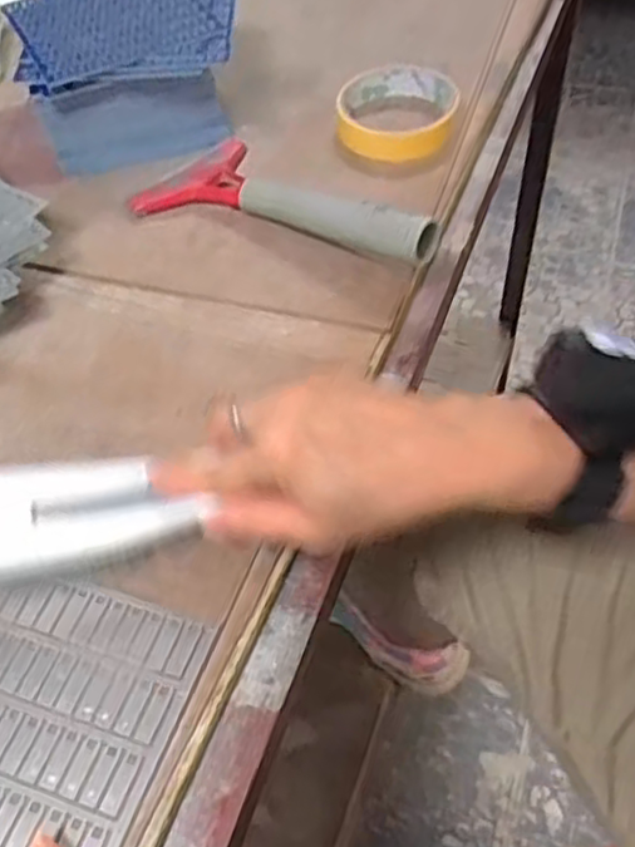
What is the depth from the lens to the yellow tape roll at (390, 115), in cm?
60.1
